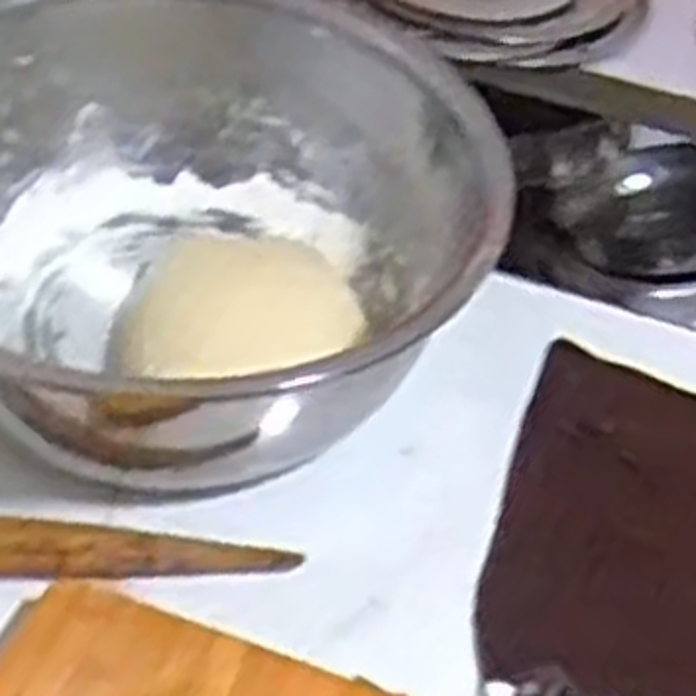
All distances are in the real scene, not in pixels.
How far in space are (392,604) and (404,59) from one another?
1.239 feet

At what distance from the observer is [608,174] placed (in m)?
1.656

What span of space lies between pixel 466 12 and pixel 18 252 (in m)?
0.440

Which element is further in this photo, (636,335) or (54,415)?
(636,335)

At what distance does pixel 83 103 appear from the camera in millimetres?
1028

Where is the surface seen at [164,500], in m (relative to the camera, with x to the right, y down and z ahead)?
(-0.103, 0.086, 0.827)

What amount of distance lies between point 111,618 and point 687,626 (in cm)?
37.8

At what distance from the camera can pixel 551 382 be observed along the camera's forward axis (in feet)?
3.153

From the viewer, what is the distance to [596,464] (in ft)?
3.100

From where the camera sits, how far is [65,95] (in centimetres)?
102.4

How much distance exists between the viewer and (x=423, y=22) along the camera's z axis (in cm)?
118.2

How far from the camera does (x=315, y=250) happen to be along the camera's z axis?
1009 millimetres

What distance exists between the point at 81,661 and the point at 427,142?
0.428 meters

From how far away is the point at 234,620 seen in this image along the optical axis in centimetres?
81.3

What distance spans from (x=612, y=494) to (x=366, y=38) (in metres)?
0.357

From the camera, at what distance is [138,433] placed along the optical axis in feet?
2.716

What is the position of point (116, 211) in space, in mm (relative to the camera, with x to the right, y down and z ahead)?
(-168, -101, 1058)

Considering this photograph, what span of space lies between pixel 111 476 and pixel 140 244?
0.241 m

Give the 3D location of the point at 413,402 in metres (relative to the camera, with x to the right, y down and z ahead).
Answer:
(0.043, 0.034, 0.906)
